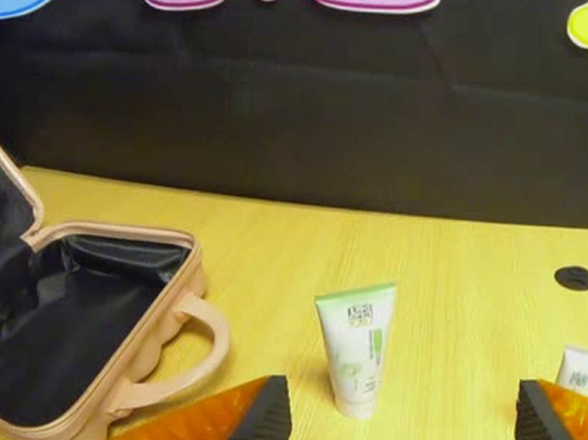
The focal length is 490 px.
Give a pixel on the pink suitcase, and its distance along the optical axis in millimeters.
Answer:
(37, 330), 450 millimeters

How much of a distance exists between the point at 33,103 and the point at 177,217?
1.058ft

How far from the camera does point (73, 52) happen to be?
596 mm

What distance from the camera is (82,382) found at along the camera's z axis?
1.253 ft

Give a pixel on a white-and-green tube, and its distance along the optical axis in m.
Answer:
(356,351), 0.321 m

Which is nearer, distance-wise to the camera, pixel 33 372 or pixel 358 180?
pixel 33 372

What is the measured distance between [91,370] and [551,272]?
52.1cm

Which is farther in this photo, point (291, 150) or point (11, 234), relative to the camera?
point (291, 150)

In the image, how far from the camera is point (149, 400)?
0.351 m

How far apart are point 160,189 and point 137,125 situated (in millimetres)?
146

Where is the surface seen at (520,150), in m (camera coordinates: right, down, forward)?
(0.279, -0.096, 0.537)

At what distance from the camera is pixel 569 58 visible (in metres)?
0.450

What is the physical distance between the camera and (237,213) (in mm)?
685

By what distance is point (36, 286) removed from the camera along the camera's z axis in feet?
1.667

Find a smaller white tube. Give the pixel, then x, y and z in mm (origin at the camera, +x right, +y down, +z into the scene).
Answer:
(584, 369), at (181, 117, 255)

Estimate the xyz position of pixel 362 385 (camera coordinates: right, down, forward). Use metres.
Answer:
(0.046, 0.144, 0.340)

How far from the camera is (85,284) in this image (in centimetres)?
53.4

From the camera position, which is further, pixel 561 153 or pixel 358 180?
pixel 358 180

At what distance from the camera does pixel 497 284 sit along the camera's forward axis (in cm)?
50.6

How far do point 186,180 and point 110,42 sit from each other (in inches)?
9.96
